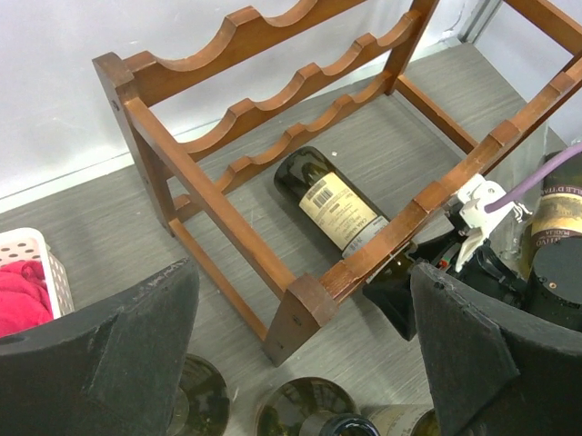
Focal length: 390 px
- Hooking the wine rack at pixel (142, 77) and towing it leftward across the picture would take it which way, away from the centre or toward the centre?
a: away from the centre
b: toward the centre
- a
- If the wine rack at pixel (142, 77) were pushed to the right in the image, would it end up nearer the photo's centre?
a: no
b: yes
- b
